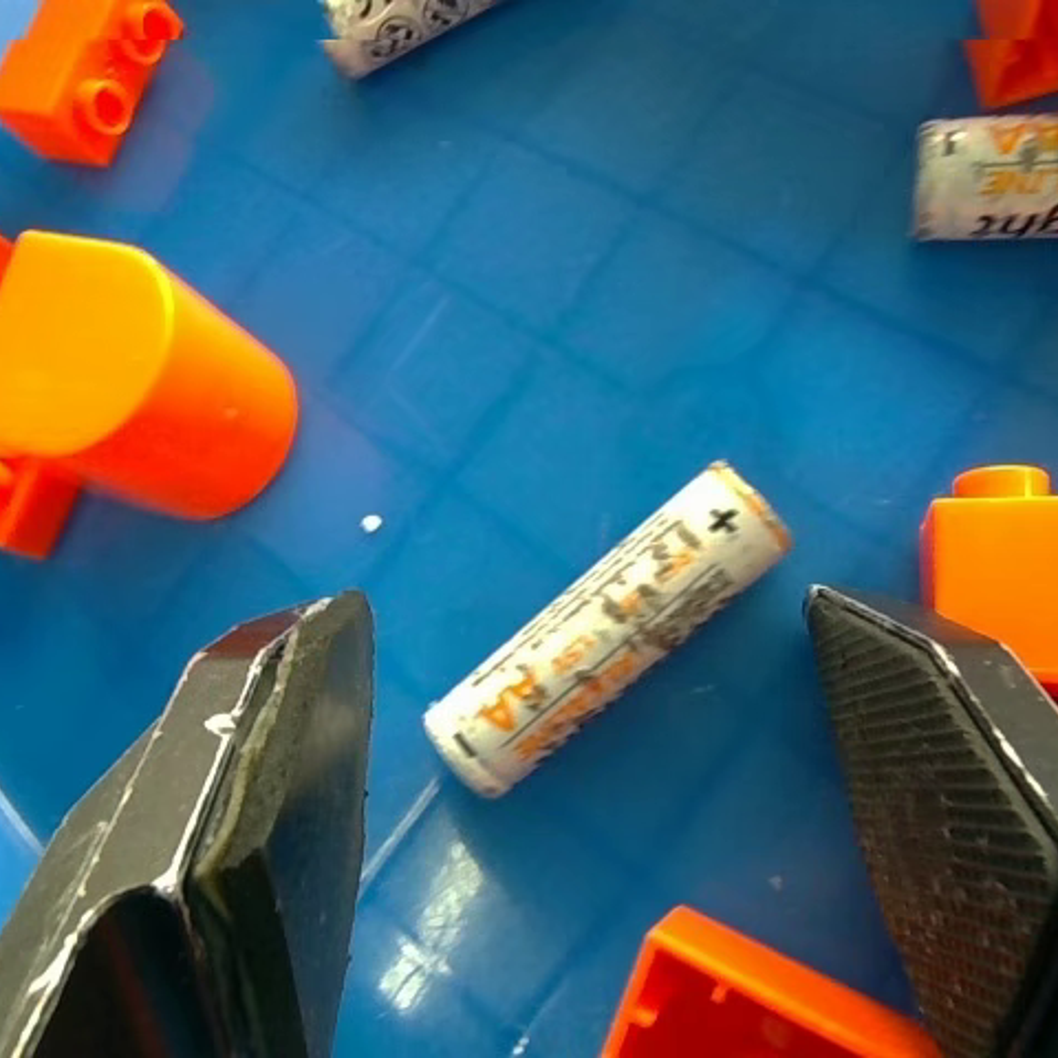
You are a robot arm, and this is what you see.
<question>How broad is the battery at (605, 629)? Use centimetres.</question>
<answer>approximately 1.3 centimetres</answer>
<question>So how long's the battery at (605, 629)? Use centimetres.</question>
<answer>approximately 4.7 centimetres</answer>
